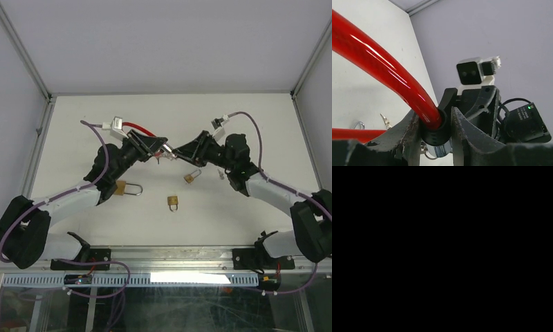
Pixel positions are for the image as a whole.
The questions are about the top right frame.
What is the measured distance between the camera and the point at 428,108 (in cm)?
10.0

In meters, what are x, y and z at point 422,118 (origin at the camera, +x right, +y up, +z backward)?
(-0.012, -0.021, -0.104)

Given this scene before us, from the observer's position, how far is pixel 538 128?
0.273 metres

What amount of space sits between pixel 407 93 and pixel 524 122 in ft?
0.829

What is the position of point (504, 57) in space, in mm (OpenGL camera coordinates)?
(248, 102, -710)

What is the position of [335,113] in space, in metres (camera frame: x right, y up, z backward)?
(-0.195, -0.055, -0.306)

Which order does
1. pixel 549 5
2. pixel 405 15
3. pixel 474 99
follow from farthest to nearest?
pixel 405 15
pixel 549 5
pixel 474 99

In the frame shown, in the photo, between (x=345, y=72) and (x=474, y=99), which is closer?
(x=474, y=99)

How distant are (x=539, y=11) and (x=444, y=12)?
381 millimetres

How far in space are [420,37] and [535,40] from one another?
0.488 metres

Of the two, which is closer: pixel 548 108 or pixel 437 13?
pixel 548 108

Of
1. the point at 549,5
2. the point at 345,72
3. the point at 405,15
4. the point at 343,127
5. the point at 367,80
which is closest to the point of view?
the point at 343,127

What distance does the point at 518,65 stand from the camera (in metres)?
0.693

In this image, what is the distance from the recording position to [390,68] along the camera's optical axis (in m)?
0.076

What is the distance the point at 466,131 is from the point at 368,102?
349mm

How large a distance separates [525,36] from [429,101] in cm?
69.6

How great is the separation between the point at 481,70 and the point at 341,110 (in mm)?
267

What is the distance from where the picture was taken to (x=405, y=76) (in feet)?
0.271

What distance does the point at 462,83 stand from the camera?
0.306 metres

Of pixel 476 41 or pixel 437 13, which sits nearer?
pixel 476 41

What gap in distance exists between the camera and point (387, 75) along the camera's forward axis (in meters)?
0.076

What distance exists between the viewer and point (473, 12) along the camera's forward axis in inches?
29.36

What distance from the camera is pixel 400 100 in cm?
50.9
